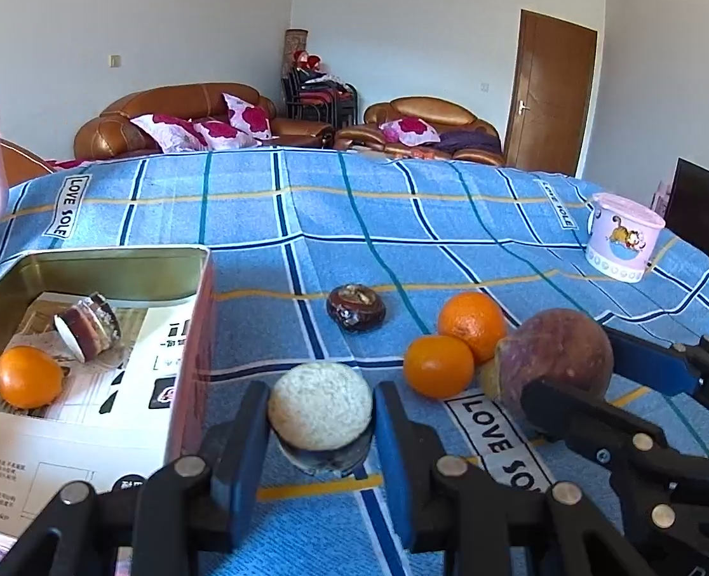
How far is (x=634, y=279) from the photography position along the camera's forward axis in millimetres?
391

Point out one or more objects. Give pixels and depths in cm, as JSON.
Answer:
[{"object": "blue plaid worktop", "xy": [332, 216], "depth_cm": 37.8}, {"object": "open tin box", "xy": [195, 331], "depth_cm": 17.0}, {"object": "dark wrinkled fruit", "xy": [356, 307], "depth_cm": 25.1}, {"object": "halved fruit", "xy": [321, 405], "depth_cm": 11.1}, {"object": "pink cartoon tub", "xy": [624, 237], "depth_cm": 37.2}]

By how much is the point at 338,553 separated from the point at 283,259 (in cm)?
24.4

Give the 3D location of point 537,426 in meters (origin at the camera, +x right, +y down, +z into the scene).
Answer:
(0.067, 0.049, 0.124)

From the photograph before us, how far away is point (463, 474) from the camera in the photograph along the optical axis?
7.6 cm

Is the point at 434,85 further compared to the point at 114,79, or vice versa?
the point at 434,85

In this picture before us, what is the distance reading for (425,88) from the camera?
3.818m

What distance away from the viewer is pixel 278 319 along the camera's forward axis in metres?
0.254

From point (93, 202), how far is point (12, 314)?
184mm

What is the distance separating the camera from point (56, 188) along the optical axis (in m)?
0.331

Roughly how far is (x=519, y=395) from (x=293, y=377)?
84 millimetres

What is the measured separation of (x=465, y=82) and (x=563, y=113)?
1158 millimetres

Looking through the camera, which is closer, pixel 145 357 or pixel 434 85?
pixel 145 357

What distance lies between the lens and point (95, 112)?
1972mm

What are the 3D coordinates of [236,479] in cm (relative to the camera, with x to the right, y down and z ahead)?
(-2.5, 4.1, 7.3)

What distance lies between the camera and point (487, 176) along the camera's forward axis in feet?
1.612

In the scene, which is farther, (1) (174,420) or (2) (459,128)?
(2) (459,128)

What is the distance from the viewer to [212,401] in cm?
18.9
